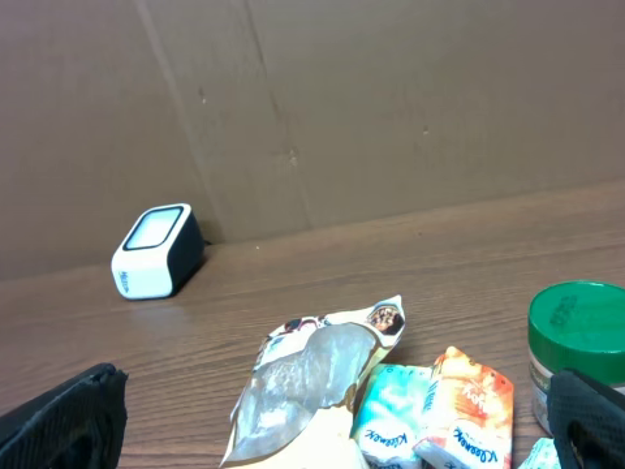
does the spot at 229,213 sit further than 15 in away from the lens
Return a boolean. true
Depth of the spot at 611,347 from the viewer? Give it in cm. 20.5
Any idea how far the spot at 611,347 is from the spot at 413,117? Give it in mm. 412
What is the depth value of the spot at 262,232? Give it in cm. 68.5
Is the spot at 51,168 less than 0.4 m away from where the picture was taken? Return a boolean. false
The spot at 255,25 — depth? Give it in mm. 545
